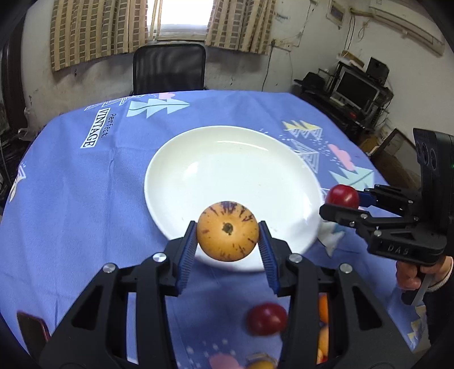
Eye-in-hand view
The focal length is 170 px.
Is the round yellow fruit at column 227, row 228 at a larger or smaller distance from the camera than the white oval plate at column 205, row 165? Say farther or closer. Closer.
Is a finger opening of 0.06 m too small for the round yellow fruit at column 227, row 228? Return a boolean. False
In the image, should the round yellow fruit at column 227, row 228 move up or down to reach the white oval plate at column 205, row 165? Up.
